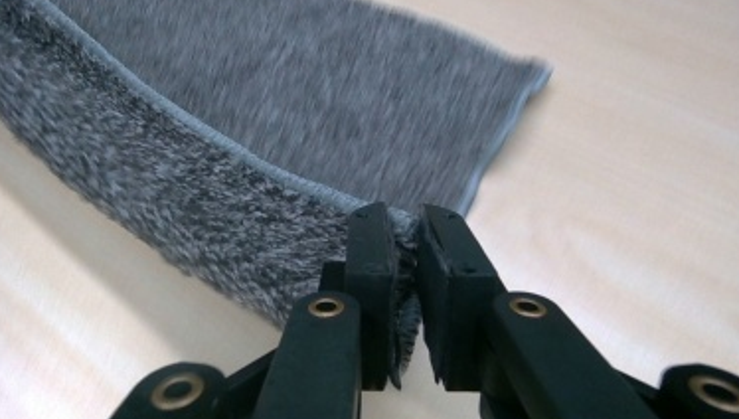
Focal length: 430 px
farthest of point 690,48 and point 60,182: point 690,48
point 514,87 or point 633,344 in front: point 633,344
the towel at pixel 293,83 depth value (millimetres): 224
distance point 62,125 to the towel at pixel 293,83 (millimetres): 105
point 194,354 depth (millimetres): 148
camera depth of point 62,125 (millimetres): 174
